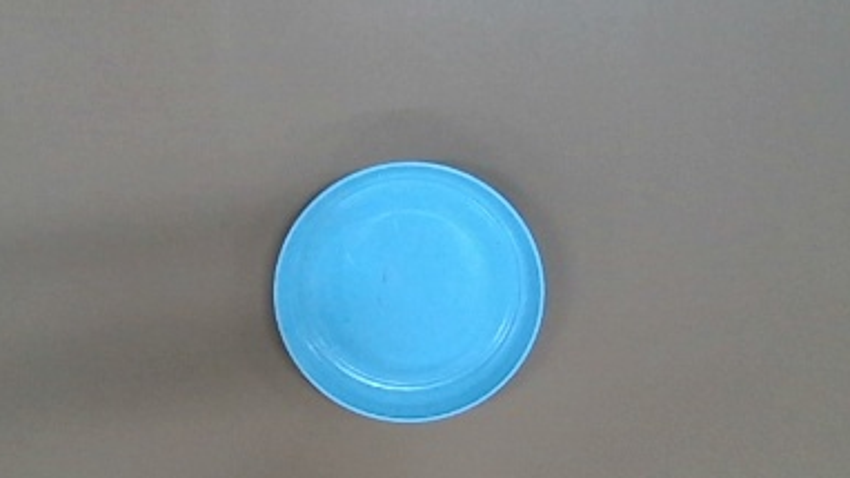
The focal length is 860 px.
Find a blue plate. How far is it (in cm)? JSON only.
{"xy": [410, 287], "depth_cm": 65.4}
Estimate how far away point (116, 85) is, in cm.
63.5
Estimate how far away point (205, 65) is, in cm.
63.2
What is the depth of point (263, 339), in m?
0.67
